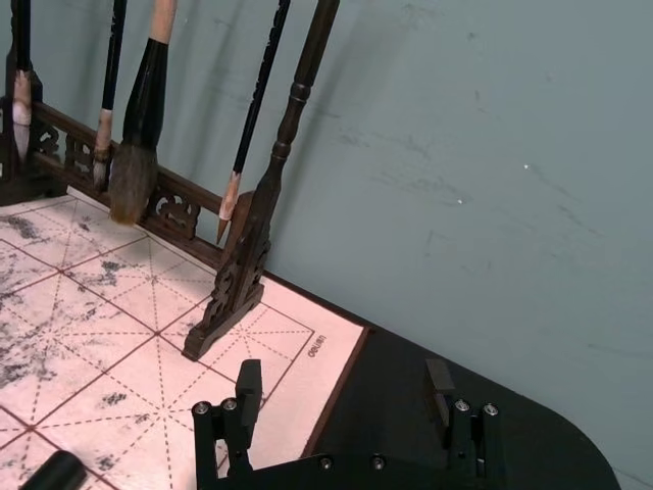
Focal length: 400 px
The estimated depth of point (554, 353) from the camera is 39.5 centimetres.
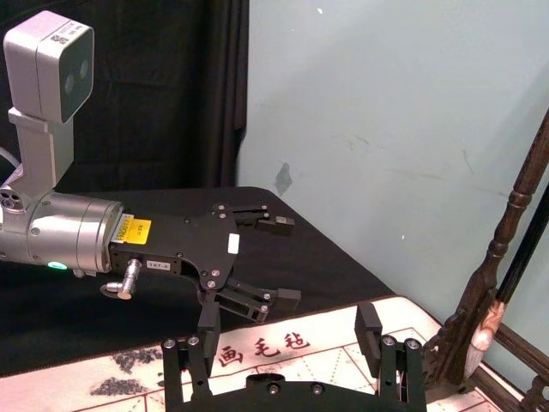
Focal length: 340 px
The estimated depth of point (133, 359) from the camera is 31.6 centimetres.
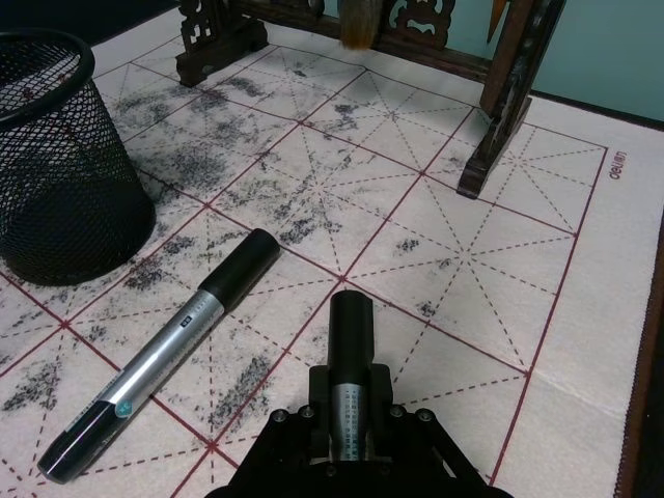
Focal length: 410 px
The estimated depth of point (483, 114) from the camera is 31.7 centimetres.
